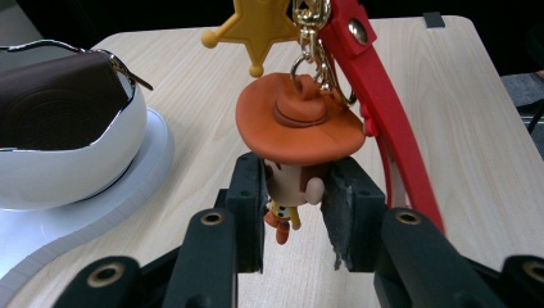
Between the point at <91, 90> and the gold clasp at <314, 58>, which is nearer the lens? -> The gold clasp at <314, 58> sits closer.
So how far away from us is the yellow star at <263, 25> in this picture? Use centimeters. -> Its depth is about 7.5 centimeters.
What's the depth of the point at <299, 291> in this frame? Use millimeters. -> Its depth is about 157 millimeters.
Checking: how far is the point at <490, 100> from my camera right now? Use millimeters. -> It's 249 millimeters away.
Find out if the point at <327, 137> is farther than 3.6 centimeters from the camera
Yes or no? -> yes
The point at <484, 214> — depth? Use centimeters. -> It's 17.3 centimeters away.
